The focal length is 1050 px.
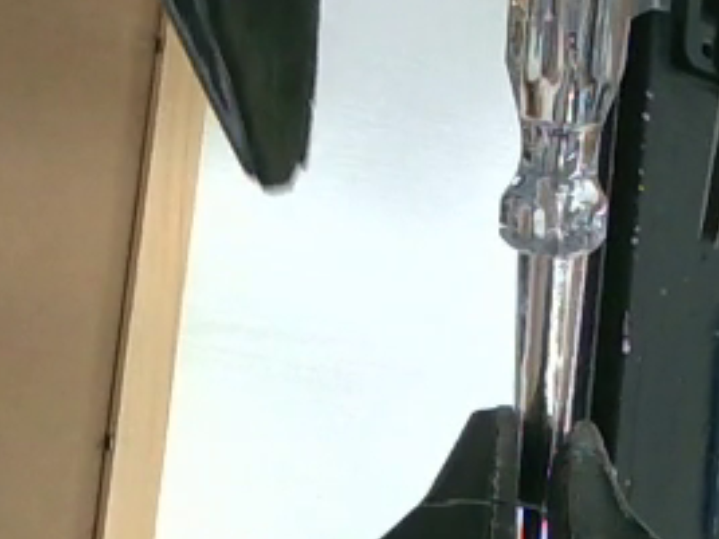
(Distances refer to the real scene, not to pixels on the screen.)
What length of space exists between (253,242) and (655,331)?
0.620ft

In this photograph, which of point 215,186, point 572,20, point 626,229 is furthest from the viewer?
point 626,229

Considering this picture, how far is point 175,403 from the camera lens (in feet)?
1.098

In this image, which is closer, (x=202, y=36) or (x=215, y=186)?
(x=202, y=36)

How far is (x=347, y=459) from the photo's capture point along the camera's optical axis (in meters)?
0.366

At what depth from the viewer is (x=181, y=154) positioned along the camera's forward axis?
333 millimetres

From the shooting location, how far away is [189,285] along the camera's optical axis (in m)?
0.338

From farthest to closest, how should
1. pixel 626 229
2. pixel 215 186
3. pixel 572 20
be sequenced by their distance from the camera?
pixel 626 229 > pixel 215 186 > pixel 572 20

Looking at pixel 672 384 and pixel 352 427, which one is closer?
pixel 352 427

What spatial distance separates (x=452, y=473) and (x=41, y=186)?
0.744ft

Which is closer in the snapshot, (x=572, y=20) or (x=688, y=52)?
(x=572, y=20)

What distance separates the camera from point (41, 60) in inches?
12.50

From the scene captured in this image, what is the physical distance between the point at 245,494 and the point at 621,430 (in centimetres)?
16.9

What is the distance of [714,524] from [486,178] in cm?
19.2

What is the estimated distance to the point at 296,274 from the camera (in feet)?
1.177

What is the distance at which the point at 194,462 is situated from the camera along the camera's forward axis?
337 mm

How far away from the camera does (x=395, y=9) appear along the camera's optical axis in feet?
1.263

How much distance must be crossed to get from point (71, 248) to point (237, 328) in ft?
0.190

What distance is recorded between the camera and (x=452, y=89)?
397mm

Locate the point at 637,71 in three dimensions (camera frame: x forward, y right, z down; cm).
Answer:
(45.3, 12.2, -8.8)

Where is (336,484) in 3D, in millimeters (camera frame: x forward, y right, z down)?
(363, -7, 74)

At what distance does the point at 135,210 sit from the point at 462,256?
0.125 meters

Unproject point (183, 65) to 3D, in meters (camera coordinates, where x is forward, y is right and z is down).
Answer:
(0.335, -0.052, -0.062)
